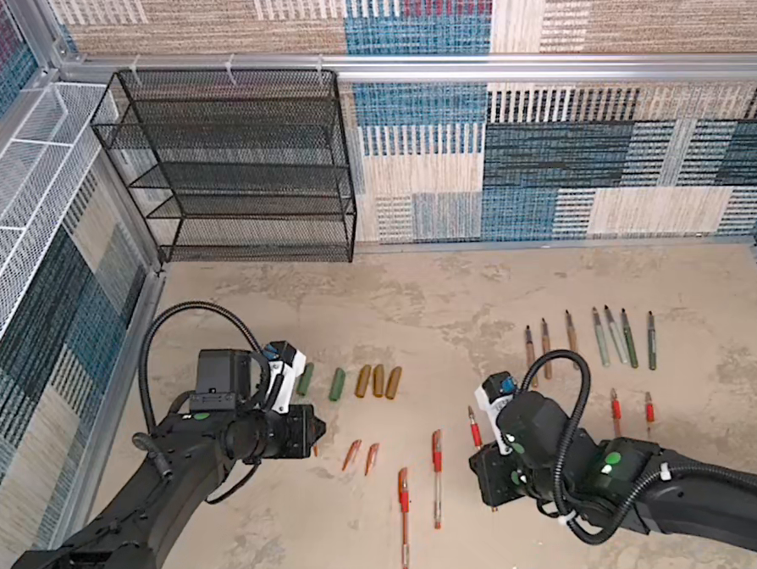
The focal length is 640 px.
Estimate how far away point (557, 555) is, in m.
0.865
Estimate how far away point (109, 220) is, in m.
1.127
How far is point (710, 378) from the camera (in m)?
1.033
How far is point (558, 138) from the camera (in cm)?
109.5
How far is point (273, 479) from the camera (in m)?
0.941
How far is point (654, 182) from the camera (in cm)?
117.4
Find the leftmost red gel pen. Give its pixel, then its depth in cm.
(405, 497), 91.0 cm
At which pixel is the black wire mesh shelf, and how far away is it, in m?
(224, 165), 1.112 m
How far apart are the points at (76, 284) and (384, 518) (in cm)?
61.0
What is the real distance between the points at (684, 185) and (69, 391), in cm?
109.6
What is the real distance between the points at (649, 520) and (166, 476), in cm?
43.1
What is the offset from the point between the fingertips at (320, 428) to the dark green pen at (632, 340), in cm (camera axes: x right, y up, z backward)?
49.0, 11.4, -18.5
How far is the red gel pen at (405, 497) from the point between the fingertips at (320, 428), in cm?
15.5
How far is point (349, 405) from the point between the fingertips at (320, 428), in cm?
12.6
